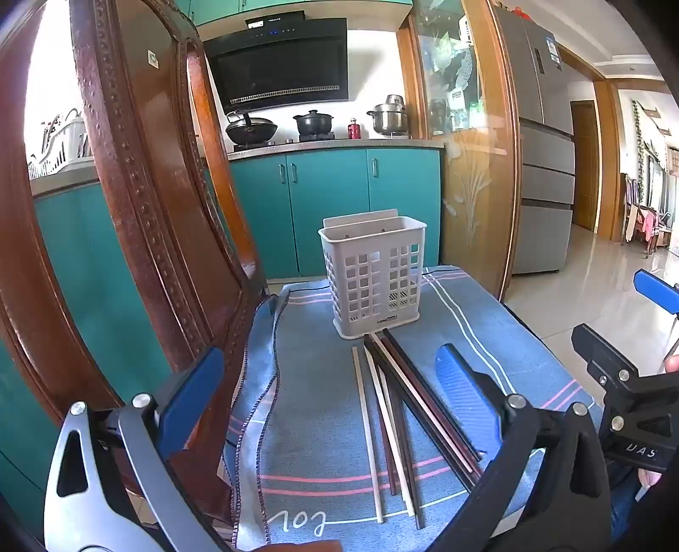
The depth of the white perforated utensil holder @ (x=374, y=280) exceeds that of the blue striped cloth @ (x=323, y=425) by 11.3 centimeters.
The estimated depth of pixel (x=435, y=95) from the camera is 119.6 centimeters.
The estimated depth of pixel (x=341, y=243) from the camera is 31.9 centimeters.
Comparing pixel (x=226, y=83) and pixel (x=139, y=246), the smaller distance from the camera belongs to pixel (x=139, y=246).
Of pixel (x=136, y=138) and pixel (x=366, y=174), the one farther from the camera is pixel (x=366, y=174).
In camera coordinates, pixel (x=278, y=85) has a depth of 138.1 centimeters.
